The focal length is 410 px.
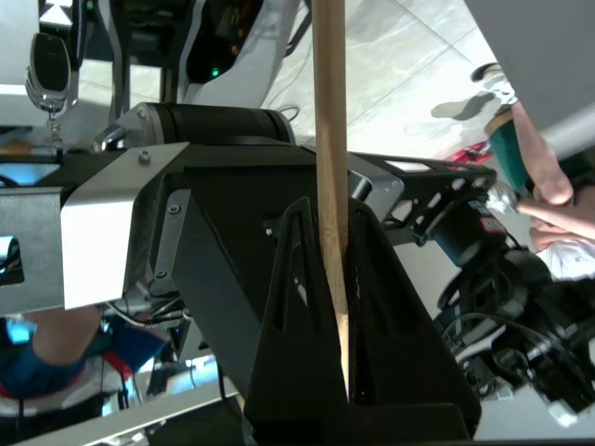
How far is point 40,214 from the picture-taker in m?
0.291

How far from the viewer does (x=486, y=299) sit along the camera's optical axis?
0.502 metres

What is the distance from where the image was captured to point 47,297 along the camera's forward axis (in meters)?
0.352

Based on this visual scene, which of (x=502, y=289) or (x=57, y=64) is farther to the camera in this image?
(x=502, y=289)

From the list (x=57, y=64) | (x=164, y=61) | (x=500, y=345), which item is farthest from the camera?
(x=164, y=61)

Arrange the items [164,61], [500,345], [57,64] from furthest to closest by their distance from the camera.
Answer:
[164,61]
[500,345]
[57,64]

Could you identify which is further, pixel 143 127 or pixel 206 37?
pixel 206 37

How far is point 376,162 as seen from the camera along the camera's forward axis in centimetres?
48.2

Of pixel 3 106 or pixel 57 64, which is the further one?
pixel 3 106

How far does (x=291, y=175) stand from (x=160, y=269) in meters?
0.165

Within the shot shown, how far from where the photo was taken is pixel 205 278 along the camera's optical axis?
340 mm

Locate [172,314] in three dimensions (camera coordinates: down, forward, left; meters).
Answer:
(0.108, 0.474, 0.148)

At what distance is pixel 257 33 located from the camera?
75.6 cm

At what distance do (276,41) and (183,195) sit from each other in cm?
55.3

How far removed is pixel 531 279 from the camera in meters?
0.471

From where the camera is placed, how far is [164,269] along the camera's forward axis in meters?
0.412

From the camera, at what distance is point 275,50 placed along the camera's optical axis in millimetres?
807

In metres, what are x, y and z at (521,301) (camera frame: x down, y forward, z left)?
(0.092, 0.469, -0.259)

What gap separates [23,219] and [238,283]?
0.162m

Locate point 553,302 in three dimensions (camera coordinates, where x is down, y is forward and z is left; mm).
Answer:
(89, 452, -286)

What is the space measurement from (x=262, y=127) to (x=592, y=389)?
458 mm

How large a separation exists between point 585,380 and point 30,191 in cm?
54.9

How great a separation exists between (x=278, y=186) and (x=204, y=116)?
0.143 m
